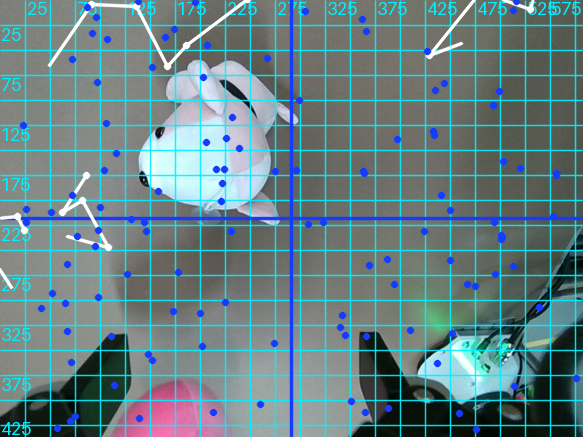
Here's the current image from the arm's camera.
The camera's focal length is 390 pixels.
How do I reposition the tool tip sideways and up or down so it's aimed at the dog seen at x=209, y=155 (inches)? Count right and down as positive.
(-1.4, -3.0)
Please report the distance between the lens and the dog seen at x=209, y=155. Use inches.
12.4
